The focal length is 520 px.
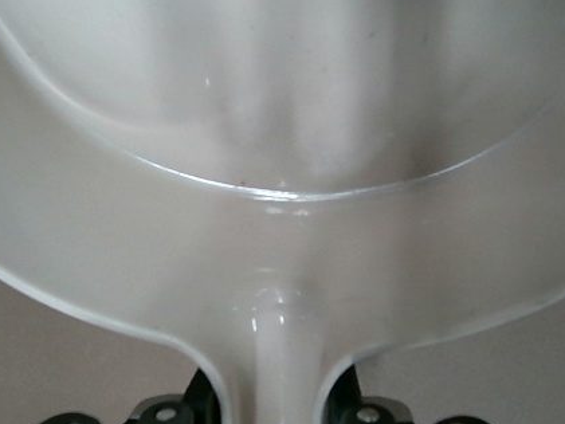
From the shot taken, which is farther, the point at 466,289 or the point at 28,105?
the point at 28,105

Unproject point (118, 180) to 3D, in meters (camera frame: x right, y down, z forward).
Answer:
(-0.050, -0.010, 0.163)

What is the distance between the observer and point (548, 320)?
0.19 metres

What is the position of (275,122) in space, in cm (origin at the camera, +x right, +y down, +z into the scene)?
(-0.2, -2.8, 16.3)

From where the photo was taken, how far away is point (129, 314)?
0.430ft

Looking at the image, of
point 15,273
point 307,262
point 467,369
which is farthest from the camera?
point 467,369

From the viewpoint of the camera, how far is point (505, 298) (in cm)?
12.1

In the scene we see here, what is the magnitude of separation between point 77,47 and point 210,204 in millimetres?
62

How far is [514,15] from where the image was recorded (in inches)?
5.55

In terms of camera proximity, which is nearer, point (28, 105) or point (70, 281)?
point (70, 281)

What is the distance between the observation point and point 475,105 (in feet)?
0.50

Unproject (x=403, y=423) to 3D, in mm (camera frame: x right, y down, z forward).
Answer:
(28, 50, 122)

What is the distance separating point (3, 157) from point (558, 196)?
14.9 cm

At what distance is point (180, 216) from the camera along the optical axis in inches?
6.34

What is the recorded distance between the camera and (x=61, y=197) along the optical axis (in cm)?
15.0

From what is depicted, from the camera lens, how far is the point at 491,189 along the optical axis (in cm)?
14.6

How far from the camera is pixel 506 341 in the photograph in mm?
196

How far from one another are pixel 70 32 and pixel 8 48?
0.73 inches

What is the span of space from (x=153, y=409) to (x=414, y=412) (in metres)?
0.13

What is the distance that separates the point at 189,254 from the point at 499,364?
0.431 feet

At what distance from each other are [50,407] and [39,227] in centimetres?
14.2

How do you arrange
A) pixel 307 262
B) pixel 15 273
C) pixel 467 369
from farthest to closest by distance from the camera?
pixel 467 369 > pixel 307 262 > pixel 15 273

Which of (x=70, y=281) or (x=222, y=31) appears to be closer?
(x=70, y=281)
